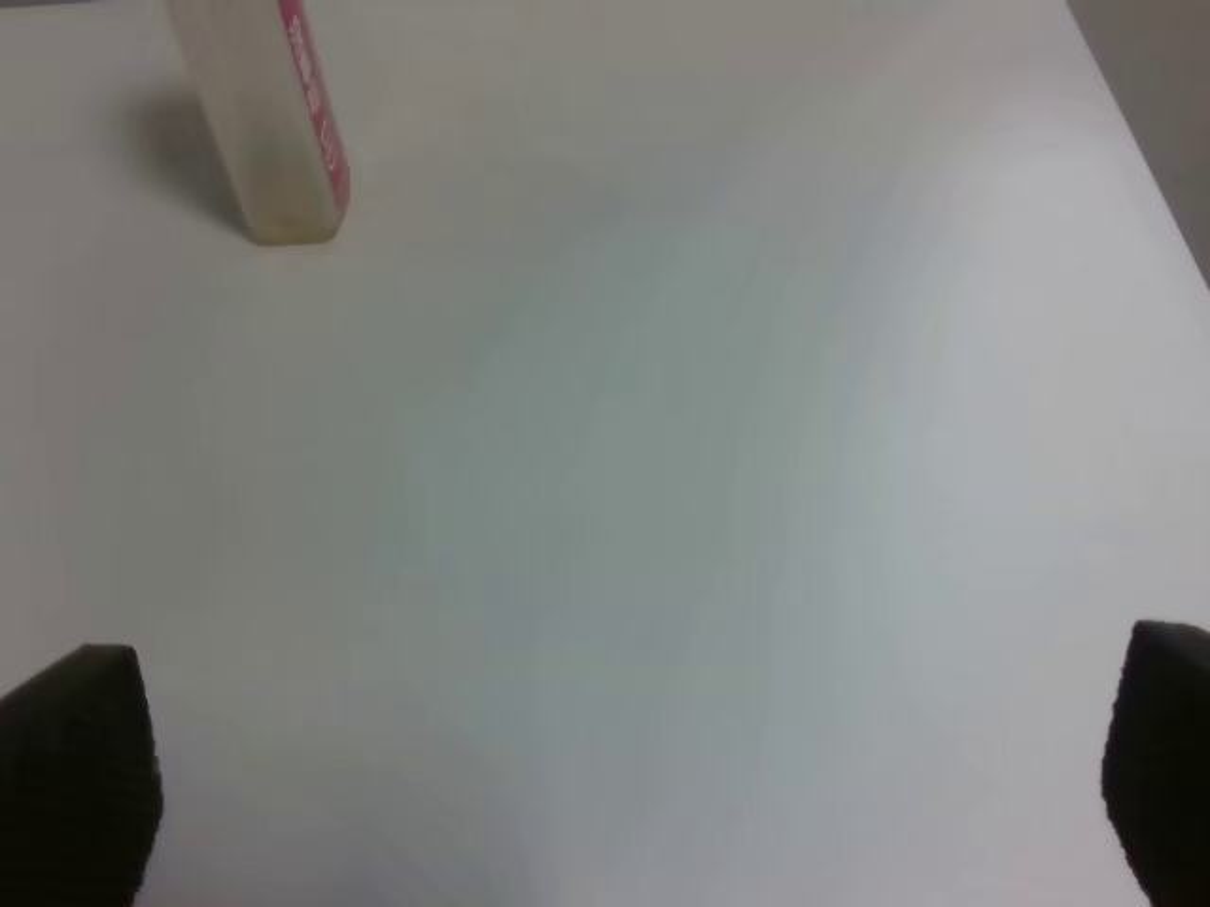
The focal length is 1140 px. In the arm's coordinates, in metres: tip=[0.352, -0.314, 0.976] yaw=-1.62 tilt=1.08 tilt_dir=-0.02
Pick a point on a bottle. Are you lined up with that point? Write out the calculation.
Bottle: pixel (250, 48)
Spot straight below the gripper: below the picture
Gap right in the picture ≈ -0.138 m
Gap up in the picture ≈ 0.333 m
Picture right, in the arm's axes = (cos(yaw), sin(yaw)) = (cos(-1.62), sin(-1.62)) = (-0.049, -0.999)
Picture up, in the arm's axes = (-sin(yaw), cos(yaw)) = (0.999, -0.049)
Move = gap right × picture right + gap up × picture up = -0.138 × (-0.049, -0.999) + 0.333 × (0.999, -0.049) = (0.339, 0.122) m
New position = tip + move = (0.352, -0.314) + (0.339, 0.122) = (0.691, -0.192) m
Length of the move = √(0.339² + 0.122²) = 0.360 m
Lined up (within 0.02 m)? 0.360 ≥ 0.02, so no
